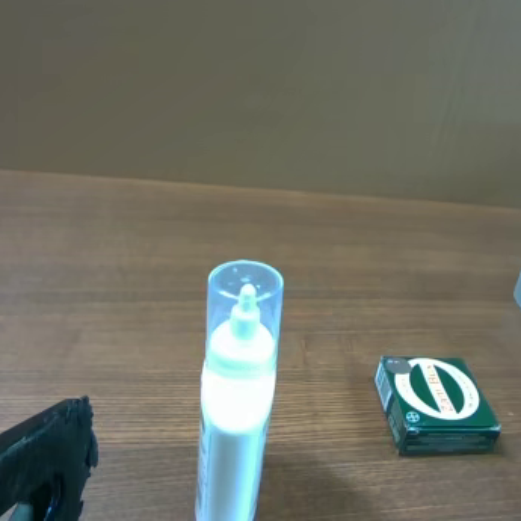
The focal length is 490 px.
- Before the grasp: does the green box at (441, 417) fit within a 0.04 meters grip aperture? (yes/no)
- no
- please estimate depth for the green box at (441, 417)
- 30.1 centimeters
